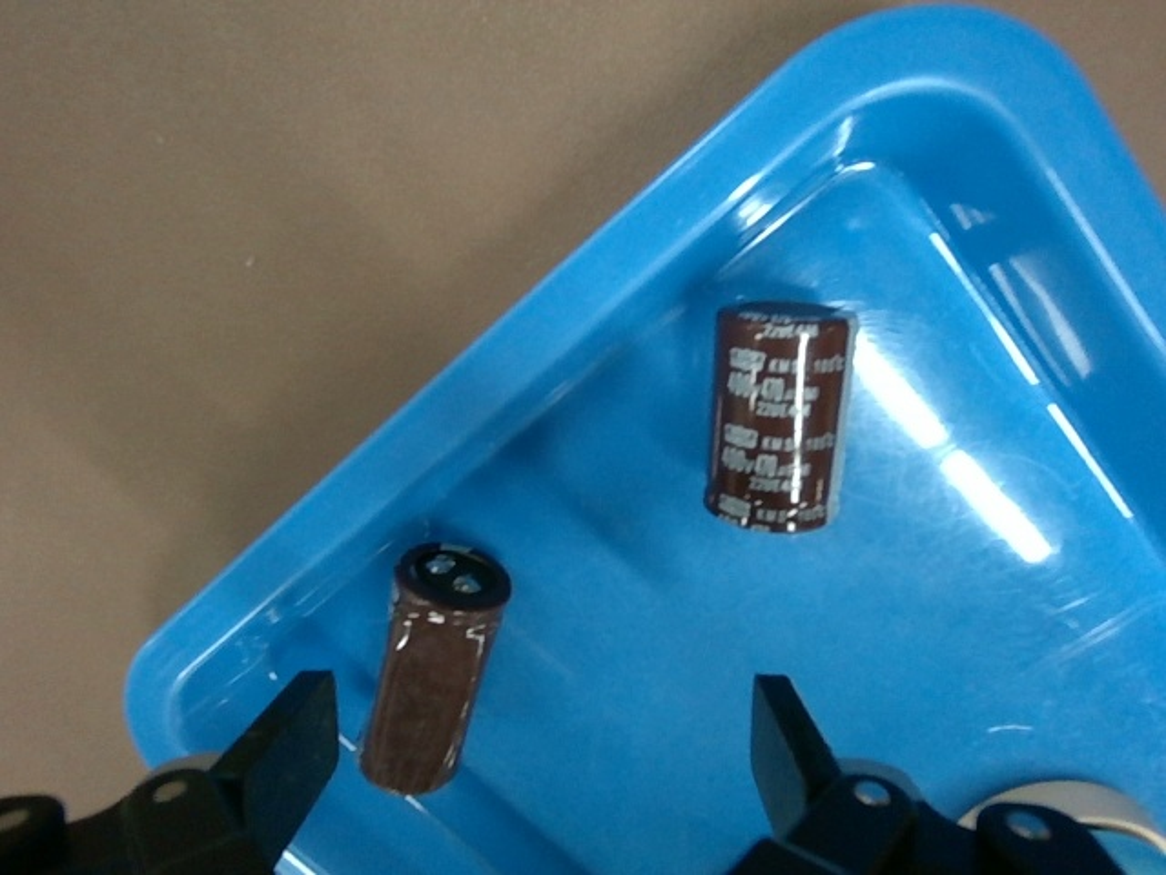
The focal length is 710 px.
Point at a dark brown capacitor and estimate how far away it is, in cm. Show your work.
Location: (450, 593)
Edges: (413, 794), (459, 546)
Apparent size = sqrt((459 - 413)^2 + (794 - 546)^2) = 252 px
Physical size ≈ 6.4 cm
Depth = focal length * physical size / apparent size = 710 * 6.4 / 252 = 18.0 cm
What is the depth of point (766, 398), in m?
0.144
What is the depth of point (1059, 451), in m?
0.172
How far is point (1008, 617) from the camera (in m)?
0.188
